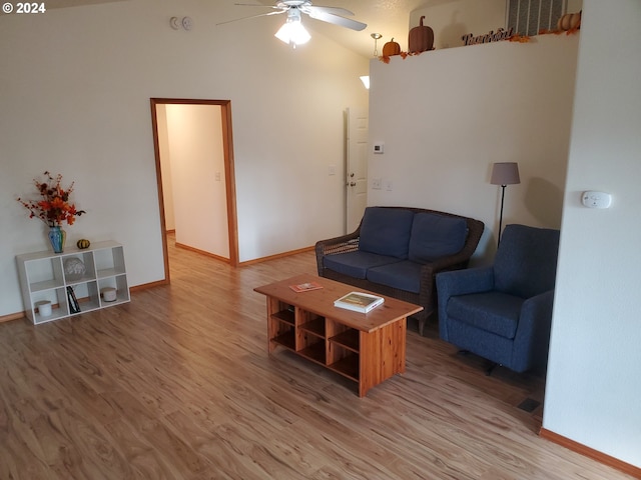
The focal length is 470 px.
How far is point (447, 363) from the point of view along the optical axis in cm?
344

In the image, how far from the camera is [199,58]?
529 centimetres

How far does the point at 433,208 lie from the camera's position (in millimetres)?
4734

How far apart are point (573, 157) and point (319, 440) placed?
1970 mm

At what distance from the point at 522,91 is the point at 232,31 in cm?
338

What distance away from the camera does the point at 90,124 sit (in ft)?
15.2

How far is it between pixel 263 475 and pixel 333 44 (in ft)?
18.8

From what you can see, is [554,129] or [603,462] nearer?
[603,462]

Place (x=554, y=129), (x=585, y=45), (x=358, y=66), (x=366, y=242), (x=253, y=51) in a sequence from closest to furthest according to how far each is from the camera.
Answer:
1. (x=585, y=45)
2. (x=554, y=129)
3. (x=366, y=242)
4. (x=253, y=51)
5. (x=358, y=66)

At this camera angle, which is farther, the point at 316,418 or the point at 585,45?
the point at 316,418

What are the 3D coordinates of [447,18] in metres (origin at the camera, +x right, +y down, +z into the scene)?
(1.28, -2.24, 4.72)

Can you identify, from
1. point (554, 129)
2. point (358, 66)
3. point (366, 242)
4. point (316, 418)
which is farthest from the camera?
point (358, 66)

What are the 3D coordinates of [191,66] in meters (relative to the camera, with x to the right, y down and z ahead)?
(-1.44, -1.95, 5.23)

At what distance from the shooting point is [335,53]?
6559 millimetres

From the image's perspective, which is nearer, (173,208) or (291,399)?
(291,399)

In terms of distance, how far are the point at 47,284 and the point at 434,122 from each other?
13.1 ft

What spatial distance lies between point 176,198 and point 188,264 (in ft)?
4.24

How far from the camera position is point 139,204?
508cm

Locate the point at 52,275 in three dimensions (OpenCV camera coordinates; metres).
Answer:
(-2.60, 0.34, 4.53)

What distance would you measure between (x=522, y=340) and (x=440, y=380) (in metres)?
0.62

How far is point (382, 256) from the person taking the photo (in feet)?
15.2

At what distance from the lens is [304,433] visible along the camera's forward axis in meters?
2.64

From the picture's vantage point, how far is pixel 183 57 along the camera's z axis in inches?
203
